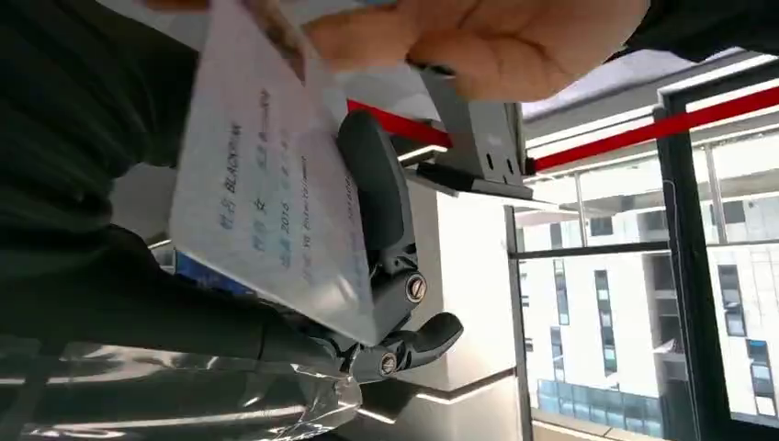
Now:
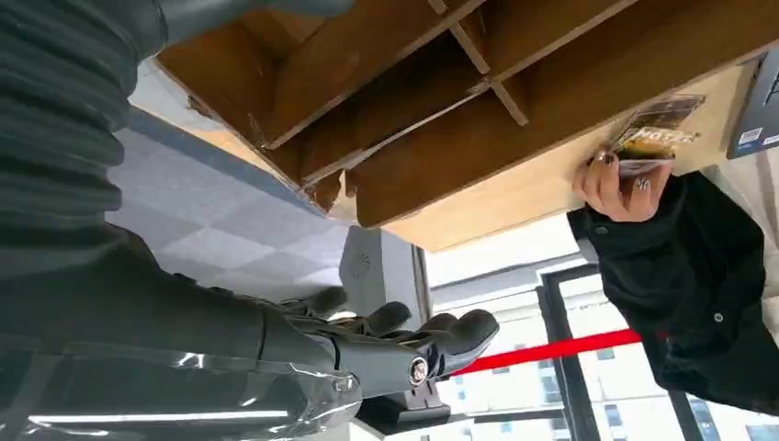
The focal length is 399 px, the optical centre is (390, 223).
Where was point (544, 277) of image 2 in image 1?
[666, 97]
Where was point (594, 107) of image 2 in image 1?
out of view
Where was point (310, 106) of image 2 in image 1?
out of view
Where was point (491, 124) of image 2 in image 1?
out of view
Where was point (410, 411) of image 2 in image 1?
[486, 181]
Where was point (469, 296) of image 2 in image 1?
[571, 126]
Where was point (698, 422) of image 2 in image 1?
out of view
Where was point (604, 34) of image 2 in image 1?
out of view
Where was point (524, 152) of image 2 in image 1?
out of view
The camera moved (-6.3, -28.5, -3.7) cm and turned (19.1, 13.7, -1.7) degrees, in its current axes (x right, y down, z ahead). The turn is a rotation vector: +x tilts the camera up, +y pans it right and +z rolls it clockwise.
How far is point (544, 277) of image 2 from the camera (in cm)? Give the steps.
Match in image 1: (666, 97)
Lens distortion: small
Without the rotation = (666, 97) rotated by (-19.1, -13.7, 1.7) degrees = (536, 246)
Shift in y = 246 − 277 = -31 px
Pixels from centre = 246 − 223 = 23 px
Depth = (focal length × move down − pixels from centre × move ahead) ÷ shift = (399 × (-28.5) − 23 × (-3.7)) ÷ (-31) = (-11371.5 − (-85.1)) ÷ (-31) = -11286.4 ÷ (-31) = 364.1 cm
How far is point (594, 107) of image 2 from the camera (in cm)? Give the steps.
Match in image 1: out of view, so can't triangulate
Estimated depth ≈ 14.5 cm
